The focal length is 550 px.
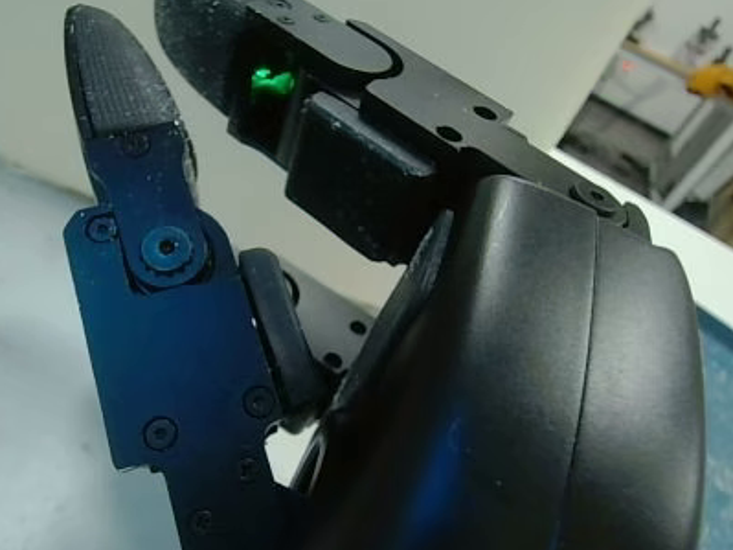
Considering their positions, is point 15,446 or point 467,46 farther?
point 467,46

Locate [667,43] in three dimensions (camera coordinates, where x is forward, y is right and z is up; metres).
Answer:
(3.229, 1.620, 1.248)

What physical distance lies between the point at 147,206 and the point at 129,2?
0.414 ft

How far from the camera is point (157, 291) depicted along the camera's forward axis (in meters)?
0.07

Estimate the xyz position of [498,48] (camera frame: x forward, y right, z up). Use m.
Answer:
(0.173, 0.039, 0.067)

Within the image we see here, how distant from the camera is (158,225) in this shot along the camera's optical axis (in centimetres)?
7.5

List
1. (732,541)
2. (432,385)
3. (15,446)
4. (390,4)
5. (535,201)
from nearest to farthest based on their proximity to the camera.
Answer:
(432,385), (535,201), (15,446), (390,4), (732,541)

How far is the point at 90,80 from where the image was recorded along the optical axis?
0.267 feet

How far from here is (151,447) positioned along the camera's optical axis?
2.70 inches

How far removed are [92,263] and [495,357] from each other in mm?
54

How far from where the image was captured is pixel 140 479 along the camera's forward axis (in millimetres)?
131

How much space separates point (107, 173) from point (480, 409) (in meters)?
0.06

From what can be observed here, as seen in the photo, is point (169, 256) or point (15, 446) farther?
point (15, 446)

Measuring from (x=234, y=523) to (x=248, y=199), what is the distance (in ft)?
0.48

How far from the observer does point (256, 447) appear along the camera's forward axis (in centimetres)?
7.2

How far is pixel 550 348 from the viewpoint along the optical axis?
62mm

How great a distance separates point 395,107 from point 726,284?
0.49 metres

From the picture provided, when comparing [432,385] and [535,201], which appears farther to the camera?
[535,201]

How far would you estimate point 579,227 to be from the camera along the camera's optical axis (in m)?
0.08

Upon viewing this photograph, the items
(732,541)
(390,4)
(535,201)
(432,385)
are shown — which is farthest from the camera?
(732,541)

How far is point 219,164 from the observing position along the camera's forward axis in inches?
7.56

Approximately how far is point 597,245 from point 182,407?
0.06 metres

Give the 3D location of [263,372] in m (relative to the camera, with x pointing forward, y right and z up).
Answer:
(0.074, -0.014, -0.013)
